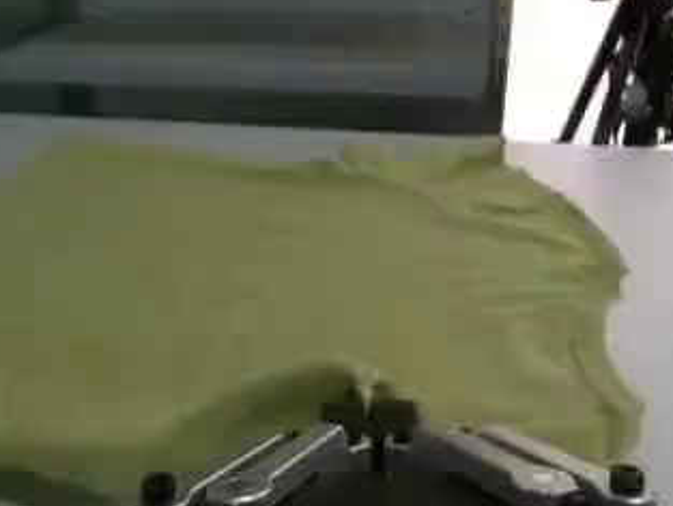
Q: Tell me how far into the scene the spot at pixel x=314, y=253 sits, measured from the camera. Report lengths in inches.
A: 19.5
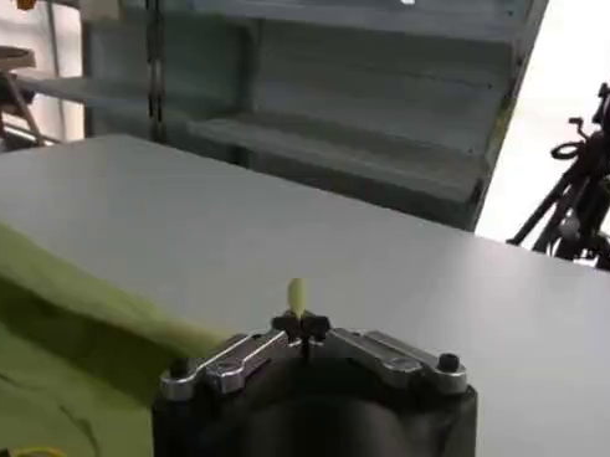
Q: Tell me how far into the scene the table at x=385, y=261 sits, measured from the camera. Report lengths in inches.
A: 19.7
